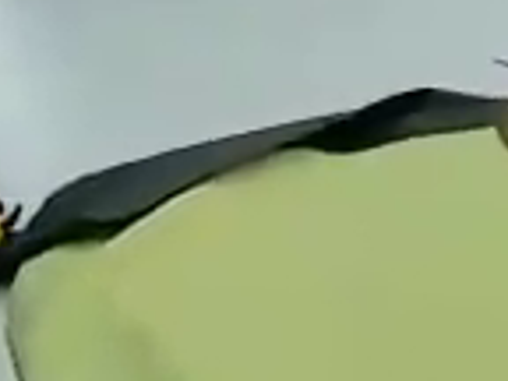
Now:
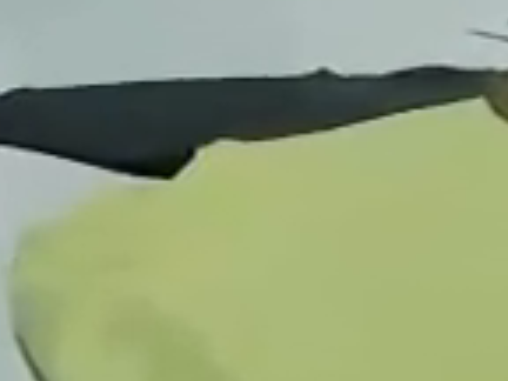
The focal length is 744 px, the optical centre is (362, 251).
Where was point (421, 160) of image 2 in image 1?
[421, 190]
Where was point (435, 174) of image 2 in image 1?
[432, 205]
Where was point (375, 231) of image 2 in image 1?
[362, 259]
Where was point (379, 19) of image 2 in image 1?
[406, 43]
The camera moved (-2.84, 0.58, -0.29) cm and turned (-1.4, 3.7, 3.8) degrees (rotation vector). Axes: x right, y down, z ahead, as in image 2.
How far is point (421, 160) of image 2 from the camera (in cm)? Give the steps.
Match in image 1: (421, 190)
Lens distortion: small
Corrected for the turn = (421, 190) rotated by (1.4, -3.7, -3.8) degrees = (368, 170)
Disparity in x = 368 − 421 = -53 px
Pixels from centre = 368 − 362 = 6 px
Depth = (focal length × move right − pixels from centre × move ahead) ÷ disparity = (744 × (-2.84) − 6 × (-0.29)) ÷ (-53) = (-2112.96 − (-1.74)) ÷ (-53) = -2111.22 ÷ (-53) = 39.8 cm
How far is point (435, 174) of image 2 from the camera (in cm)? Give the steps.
Match in image 1: (432, 205)
Lens distortion: small
Corrected for the turn = (432, 205) rotated by (1.4, -3.7, -3.8) degrees = (380, 184)
Disparity in x = 380 − 435 = -55 px
Pixels from centre = 380 − 362 = 18 px
Depth = (focal length × move right − pixels from centre × move ahead) ÷ disparity = (744 × (-2.84) − 18 × (-0.29)) ÷ (-55) = (-2112.96 − (-5.22)) ÷ (-55) = -2107.74 ÷ (-55) = 38.3 cm
